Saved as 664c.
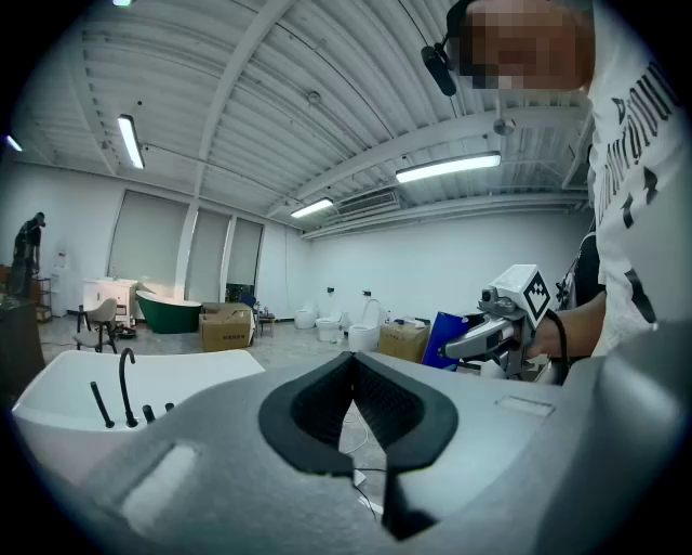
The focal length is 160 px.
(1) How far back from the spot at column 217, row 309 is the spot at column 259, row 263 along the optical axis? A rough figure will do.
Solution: 1.5 m
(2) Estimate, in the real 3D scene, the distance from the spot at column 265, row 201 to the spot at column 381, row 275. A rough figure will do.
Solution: 3.3 m
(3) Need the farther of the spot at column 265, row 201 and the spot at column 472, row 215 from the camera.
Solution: the spot at column 265, row 201
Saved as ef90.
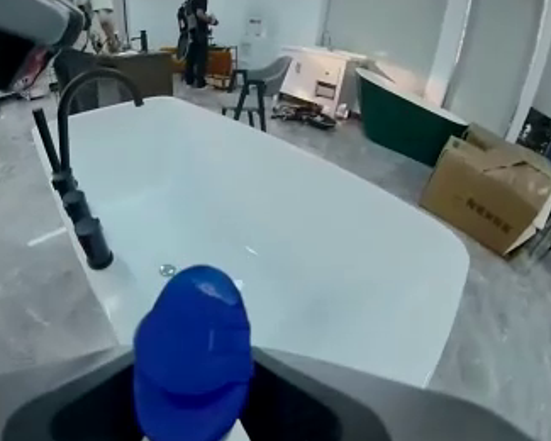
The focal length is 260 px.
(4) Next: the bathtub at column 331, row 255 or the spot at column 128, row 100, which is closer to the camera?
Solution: the bathtub at column 331, row 255
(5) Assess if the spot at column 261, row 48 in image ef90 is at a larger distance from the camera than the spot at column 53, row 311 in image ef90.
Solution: yes
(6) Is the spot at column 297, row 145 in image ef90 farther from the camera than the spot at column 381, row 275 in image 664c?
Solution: no
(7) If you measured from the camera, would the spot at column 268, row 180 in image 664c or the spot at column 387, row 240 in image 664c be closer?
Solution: the spot at column 268, row 180 in image 664c
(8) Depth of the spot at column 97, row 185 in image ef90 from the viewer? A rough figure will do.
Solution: 1.1 m
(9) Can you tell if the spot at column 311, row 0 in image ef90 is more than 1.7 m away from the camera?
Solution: yes
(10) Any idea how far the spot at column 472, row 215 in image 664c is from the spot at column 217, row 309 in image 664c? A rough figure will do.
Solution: 4.9 m
